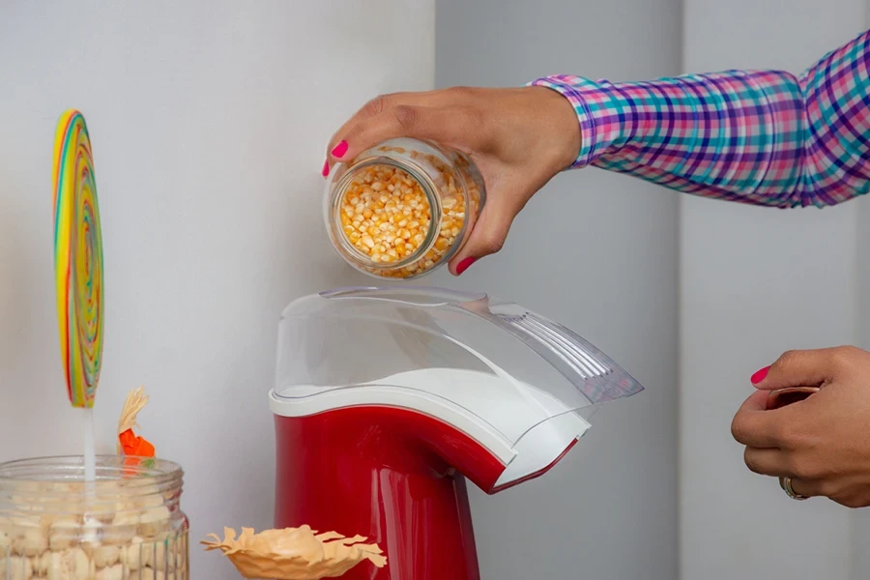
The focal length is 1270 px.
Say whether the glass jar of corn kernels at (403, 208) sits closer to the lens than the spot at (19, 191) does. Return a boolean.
false

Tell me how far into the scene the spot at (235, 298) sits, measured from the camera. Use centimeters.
82.4 centimeters or so.

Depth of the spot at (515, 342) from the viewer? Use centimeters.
The camera is 73.2 centimeters from the spot at (515, 342).

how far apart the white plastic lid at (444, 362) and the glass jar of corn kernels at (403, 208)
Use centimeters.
Looks like 10.2 centimeters.

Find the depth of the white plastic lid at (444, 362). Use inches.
I'd say 28.7 inches.

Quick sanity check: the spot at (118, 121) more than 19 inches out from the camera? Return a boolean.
true

